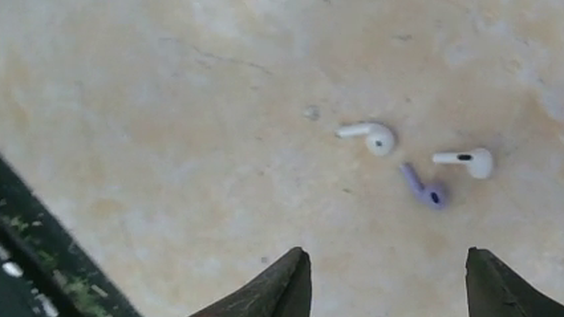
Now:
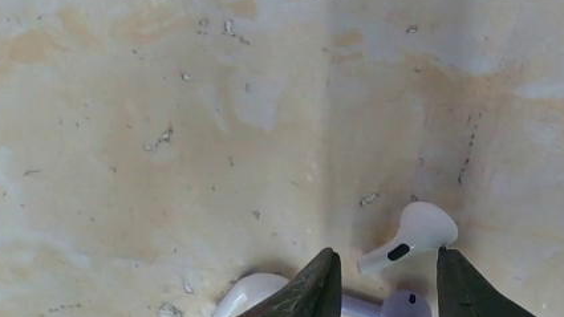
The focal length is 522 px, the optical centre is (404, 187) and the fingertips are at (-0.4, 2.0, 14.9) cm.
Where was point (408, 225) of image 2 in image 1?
[473, 153]
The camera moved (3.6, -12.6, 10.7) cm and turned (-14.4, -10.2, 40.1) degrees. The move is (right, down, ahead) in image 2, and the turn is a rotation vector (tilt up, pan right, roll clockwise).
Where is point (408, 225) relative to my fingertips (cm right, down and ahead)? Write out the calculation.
Same point in image 1: (473, 153)
Lens distortion: small
Corrected for the turn = (473, 153) rotated by (14.4, 10.2, -40.1) degrees = (481, -51)
Parallax in y = -51 - 225 = -276 px
Pixels from centre = -51 - 187 = -238 px
Depth = (focal length * move down - pixels from centre * move ahead) / parallax = (522 * (-12.6) - (-238) * 10.7) / (-276) = (-6577.2 - (-2546.6)) / (-276) = -4030.6 / (-276) = 14.6 cm
Right of the camera = (x - centre x) * depth / focal length = (408 - 404) * 14.6 / 522 = 0.1 cm
Down from the camera = (y - centre y) * depth / focal length = (225 - 187) * 14.6 / 522 = 1.1 cm
Offset = (right, down, depth) - fingertips = (0.1, 1.1, 14.6) - (-0.4, 2.0, 14.9) = (0.5, -0.9, -0.3) cm
Between the fingers? maybe
